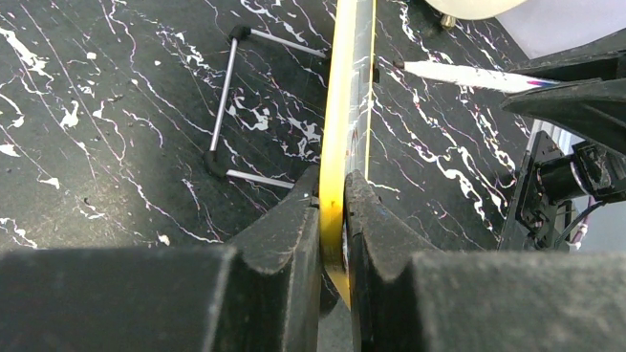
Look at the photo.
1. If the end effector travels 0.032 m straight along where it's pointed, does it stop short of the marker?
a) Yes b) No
a
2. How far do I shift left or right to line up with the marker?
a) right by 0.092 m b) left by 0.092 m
a
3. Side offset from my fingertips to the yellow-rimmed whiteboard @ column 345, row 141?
Right by 0.004 m.
